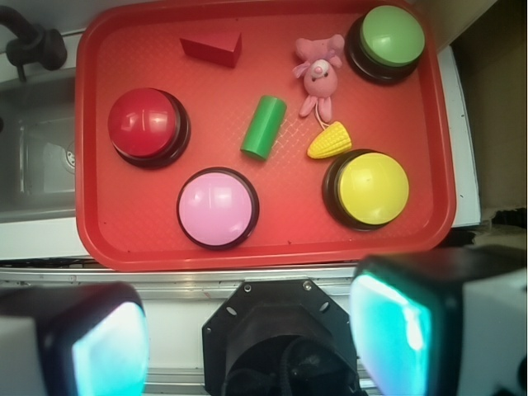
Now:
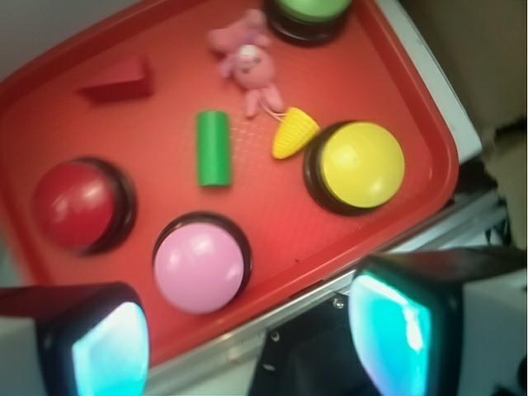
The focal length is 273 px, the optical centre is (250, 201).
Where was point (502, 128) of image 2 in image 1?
[502, 211]
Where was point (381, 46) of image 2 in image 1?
[429, 105]
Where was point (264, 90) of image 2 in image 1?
[321, 100]
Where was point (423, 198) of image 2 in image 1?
[411, 239]
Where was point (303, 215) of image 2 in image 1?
[309, 209]
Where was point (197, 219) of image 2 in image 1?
[228, 173]
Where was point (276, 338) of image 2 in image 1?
[248, 290]
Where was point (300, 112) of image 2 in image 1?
[342, 127]
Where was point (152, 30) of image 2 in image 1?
[255, 19]
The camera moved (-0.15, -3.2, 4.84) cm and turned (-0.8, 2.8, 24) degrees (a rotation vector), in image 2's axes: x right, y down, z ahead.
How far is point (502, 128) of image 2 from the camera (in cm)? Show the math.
Same point in image 1: (502, 211)
Lens distortion: too large to triangulate
Depth by eye ≈ 24.9 cm
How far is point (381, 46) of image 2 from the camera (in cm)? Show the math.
Same point in image 1: (429, 105)
Lens distortion: too large to triangulate
Depth by eye ≈ 25.7 cm
